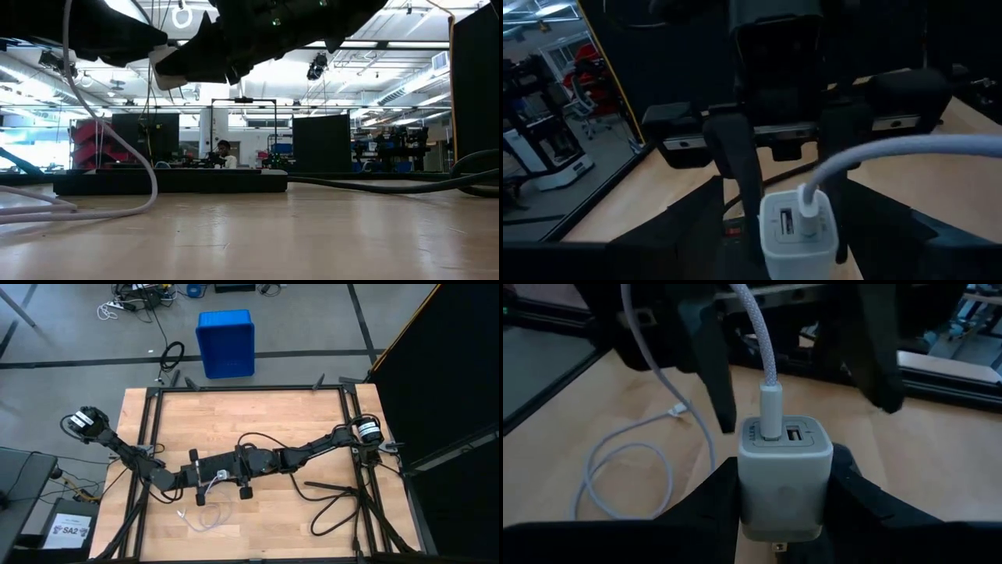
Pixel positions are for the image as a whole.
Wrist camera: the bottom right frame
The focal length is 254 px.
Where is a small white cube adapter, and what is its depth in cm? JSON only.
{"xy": [781, 482], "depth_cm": 7.9}
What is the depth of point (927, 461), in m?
0.321
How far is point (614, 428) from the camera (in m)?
0.296
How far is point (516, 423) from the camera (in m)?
0.281
